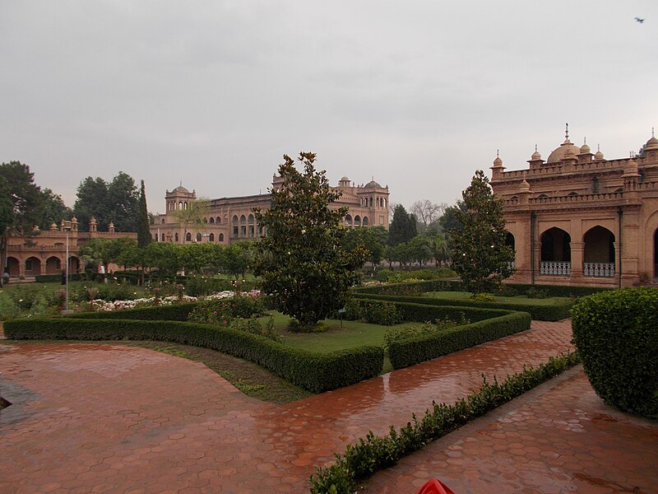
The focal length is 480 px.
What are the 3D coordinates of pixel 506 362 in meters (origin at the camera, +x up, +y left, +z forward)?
(-2.71, -4.16, 11.30)

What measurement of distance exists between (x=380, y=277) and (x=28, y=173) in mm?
38167

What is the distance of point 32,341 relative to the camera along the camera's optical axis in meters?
15.2

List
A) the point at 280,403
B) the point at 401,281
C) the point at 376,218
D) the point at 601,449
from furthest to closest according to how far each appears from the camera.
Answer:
the point at 376,218, the point at 401,281, the point at 280,403, the point at 601,449

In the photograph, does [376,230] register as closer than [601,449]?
No

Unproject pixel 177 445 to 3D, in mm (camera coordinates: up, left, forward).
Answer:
(-2739, 2093, 6645)

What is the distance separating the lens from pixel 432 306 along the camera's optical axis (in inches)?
700

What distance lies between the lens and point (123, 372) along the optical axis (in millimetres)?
10812

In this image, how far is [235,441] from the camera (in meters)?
6.77

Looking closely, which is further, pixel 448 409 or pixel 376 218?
pixel 376 218

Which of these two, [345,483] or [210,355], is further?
[210,355]

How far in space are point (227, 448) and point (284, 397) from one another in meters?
2.54

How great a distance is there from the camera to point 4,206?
43.0m

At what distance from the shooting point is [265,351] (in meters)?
11.0

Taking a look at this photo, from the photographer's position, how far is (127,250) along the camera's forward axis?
39188mm

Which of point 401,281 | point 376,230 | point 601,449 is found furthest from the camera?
point 376,230

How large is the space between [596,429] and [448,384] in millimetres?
2975

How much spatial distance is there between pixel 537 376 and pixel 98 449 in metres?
7.74

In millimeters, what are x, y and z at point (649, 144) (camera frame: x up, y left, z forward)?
(5838, -18265, 27469)

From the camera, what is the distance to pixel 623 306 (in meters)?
7.16

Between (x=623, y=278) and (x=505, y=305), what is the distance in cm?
957

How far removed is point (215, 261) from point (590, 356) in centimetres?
3186

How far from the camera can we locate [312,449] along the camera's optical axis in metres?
6.48
